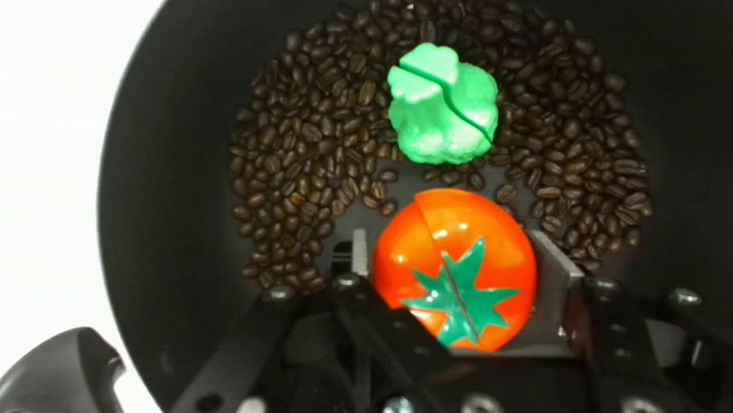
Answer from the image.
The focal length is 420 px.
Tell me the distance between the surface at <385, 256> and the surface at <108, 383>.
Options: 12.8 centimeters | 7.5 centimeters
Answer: 12.8 centimeters
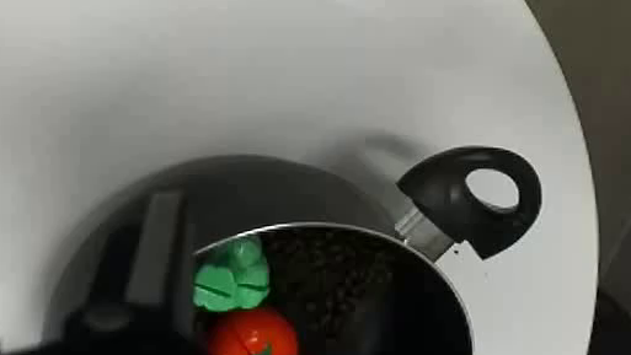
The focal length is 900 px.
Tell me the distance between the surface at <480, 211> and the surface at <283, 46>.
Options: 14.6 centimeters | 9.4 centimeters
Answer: 14.6 centimeters
